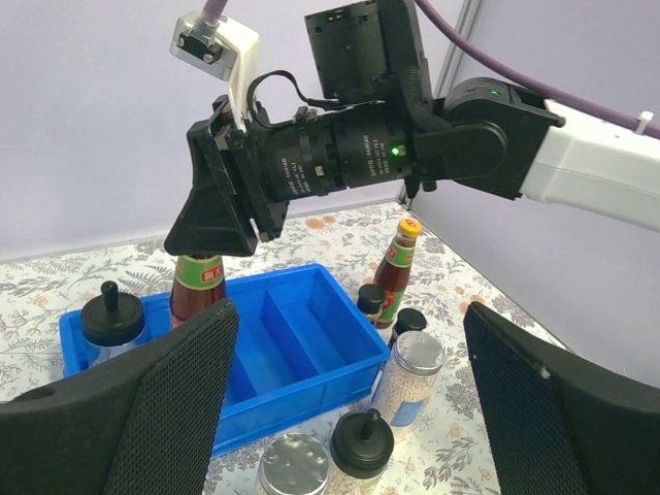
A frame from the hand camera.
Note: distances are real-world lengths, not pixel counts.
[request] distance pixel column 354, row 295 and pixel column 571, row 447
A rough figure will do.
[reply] approximately 703mm
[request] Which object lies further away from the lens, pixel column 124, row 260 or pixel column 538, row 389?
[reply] pixel column 124, row 260
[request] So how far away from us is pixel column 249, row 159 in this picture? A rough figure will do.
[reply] approximately 301mm
